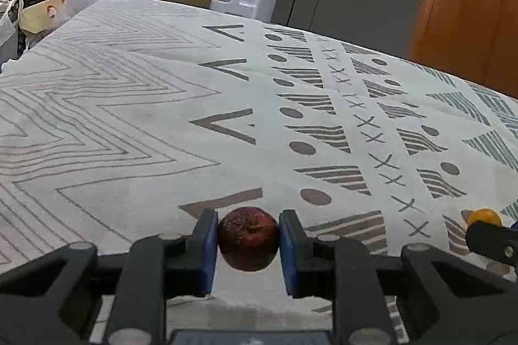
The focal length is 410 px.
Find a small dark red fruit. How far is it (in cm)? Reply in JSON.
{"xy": [247, 230], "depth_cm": 12.7}
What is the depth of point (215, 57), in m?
0.356
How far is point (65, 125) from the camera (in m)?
0.231
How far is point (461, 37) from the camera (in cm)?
66.6
